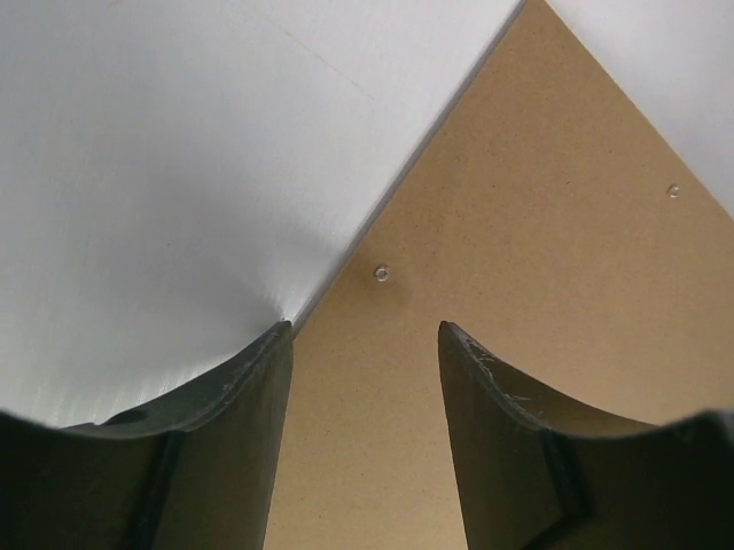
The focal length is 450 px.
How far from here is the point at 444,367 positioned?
14.3 centimetres

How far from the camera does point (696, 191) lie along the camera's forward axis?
218mm

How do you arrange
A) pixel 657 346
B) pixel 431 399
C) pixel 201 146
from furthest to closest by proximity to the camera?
pixel 657 346
pixel 431 399
pixel 201 146

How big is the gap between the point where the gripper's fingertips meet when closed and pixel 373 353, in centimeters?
2.2

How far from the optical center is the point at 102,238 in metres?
0.117

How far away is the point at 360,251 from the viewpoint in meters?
0.155

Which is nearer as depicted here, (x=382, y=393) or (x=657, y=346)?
(x=382, y=393)

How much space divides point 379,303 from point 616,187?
0.398 ft

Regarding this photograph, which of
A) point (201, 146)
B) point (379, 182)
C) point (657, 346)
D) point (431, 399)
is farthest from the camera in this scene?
point (657, 346)

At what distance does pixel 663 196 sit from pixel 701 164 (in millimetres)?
59

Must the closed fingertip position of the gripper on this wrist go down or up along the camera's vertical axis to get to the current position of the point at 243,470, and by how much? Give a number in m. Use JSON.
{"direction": "down", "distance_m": 0.022}

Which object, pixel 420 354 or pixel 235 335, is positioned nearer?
pixel 235 335

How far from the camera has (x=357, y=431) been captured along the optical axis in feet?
0.574

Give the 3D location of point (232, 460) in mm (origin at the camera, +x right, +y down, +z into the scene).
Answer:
(-26, 34, 84)

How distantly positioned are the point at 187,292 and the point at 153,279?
1.0cm

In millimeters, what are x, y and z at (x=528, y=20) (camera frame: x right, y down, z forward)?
(56, -92, 158)

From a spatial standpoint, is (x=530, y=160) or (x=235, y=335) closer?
(x=235, y=335)

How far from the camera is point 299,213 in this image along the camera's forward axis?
0.141m

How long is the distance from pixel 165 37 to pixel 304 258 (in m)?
0.071

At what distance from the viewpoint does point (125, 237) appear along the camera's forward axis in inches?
4.70

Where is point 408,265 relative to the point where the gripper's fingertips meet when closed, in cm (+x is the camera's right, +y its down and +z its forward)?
(1.6, -2.3, 1.5)

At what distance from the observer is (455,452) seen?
125 mm

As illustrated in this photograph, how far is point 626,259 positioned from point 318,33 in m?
0.169

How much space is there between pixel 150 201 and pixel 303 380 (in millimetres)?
78

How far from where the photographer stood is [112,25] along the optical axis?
0.344 ft

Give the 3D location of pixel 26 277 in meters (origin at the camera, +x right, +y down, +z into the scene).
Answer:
(-0.086, 0.000, 0.111)

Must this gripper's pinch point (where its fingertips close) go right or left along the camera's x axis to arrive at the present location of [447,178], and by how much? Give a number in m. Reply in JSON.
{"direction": "right", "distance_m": 0.030}
